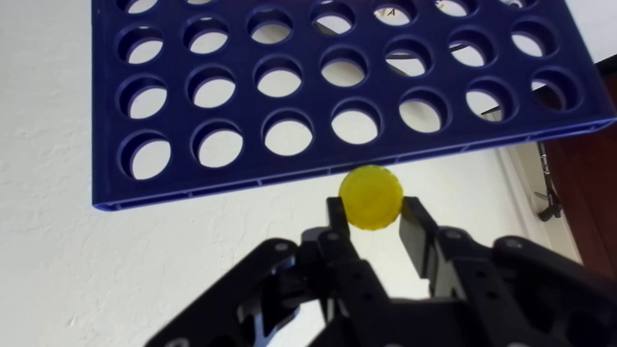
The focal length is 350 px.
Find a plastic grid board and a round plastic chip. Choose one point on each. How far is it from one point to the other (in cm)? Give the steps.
Plastic grid board: pixel (183, 123), depth ≈ 17.6 cm
Round plastic chip: pixel (369, 191), depth ≈ 16.3 cm
Offset in the image plane ≈ 9.6 cm
Depth offset = 17.6 - 16.3 = 1.3 cm
Distance = √(offset in the image plane² + depth offset²) = √(9.6² + 1.3²) = 9.7 cm
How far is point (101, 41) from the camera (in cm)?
19.0
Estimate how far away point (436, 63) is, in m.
0.183
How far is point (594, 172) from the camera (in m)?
1.333
